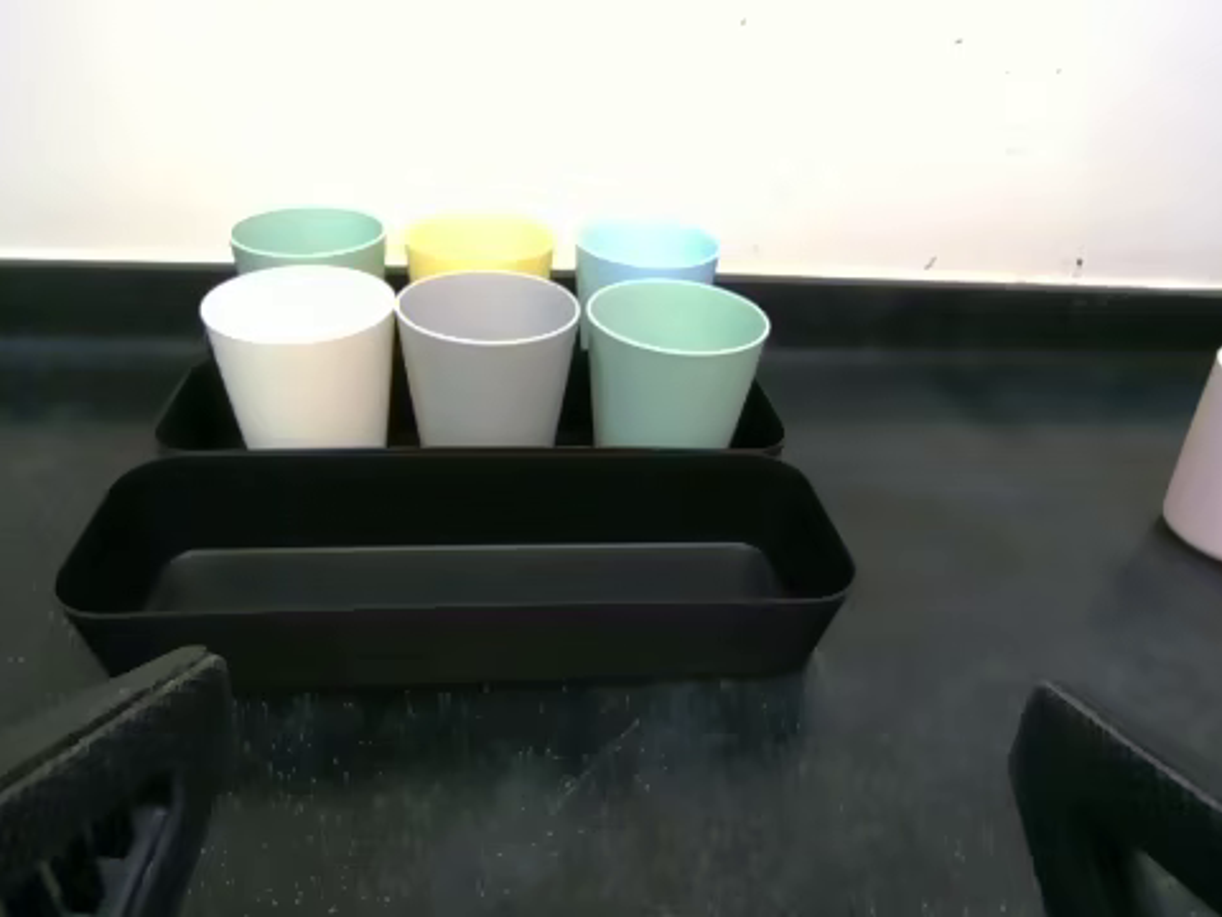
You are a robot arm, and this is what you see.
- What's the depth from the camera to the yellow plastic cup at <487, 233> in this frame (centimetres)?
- 43 cm.
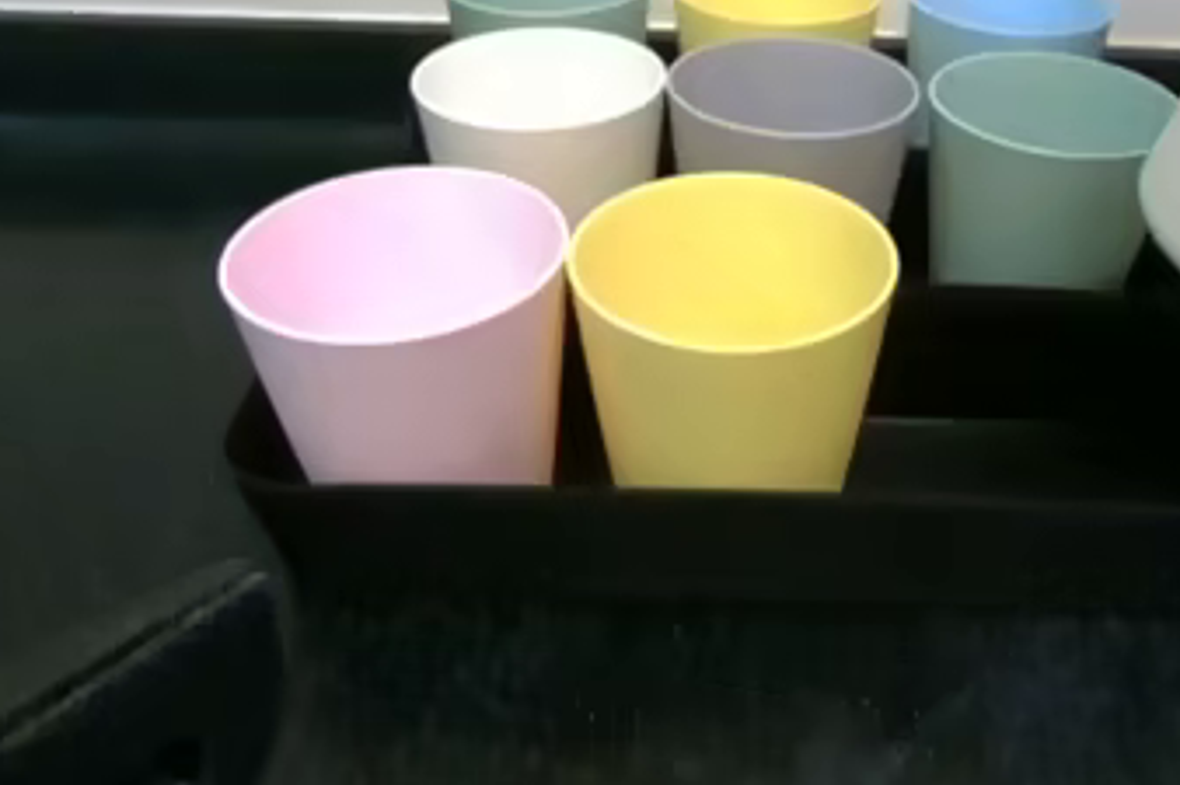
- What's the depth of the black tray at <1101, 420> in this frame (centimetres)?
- 34 cm.
